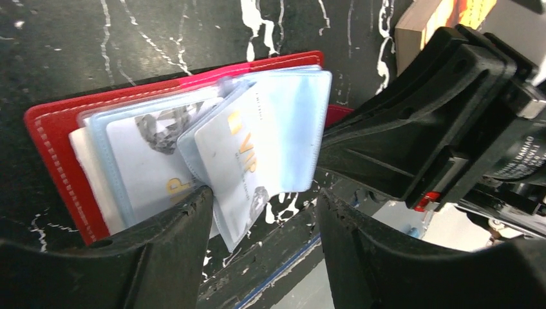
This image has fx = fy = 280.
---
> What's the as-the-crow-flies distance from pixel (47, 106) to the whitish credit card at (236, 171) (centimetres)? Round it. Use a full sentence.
The vector from pixel (47, 106) to the whitish credit card at (236, 171) has a length of 9 centimeters.
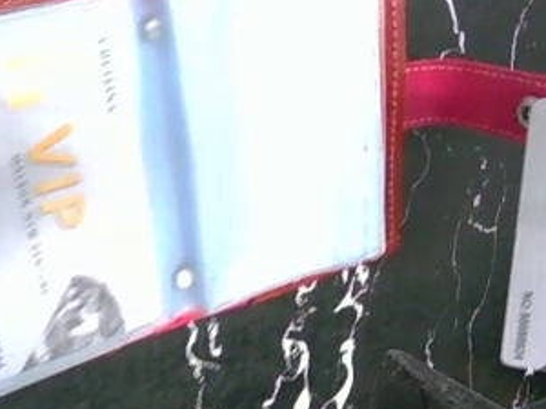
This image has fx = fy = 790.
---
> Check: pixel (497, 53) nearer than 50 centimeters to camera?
Yes.
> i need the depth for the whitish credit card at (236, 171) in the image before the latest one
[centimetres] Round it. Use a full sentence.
The whitish credit card at (236, 171) in the image before the latest one is at a depth of 16 centimeters.
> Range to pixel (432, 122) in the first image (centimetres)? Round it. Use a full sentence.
The camera sees pixel (432, 122) in the first image at a depth of 15 centimeters.
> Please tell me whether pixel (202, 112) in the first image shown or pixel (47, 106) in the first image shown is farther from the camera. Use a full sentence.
Out of pixel (202, 112) in the first image shown and pixel (47, 106) in the first image shown, the one further from the camera is pixel (202, 112) in the first image shown.
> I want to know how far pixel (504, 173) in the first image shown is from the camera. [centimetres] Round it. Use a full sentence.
Pixel (504, 173) in the first image shown sits 17 centimeters from the camera.
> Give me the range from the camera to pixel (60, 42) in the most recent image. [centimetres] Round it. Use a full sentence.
The distance between the camera and pixel (60, 42) in the most recent image comes out to 18 centimeters.
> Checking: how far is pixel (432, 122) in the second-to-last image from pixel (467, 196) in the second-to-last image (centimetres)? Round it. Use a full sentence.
The vector from pixel (432, 122) in the second-to-last image to pixel (467, 196) in the second-to-last image has a length of 25 centimeters.
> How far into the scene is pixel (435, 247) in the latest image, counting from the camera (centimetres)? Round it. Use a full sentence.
Looking through the camera, pixel (435, 247) in the latest image is about 29 centimeters away.
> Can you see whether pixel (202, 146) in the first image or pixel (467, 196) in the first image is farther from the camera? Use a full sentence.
Out of pixel (202, 146) in the first image and pixel (467, 196) in the first image, the one further from the camera is pixel (467, 196) in the first image.
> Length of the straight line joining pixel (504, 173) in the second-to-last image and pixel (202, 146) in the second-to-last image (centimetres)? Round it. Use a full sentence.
The distance of pixel (504, 173) in the second-to-last image from pixel (202, 146) in the second-to-last image is about 18 centimeters.
